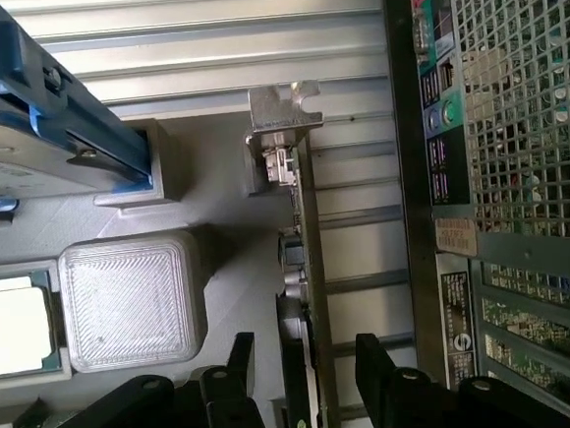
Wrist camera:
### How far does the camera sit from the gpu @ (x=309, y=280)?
around 14.8cm

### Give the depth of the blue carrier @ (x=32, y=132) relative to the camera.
around 9.7cm

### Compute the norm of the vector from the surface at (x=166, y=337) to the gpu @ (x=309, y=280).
around 7.6cm

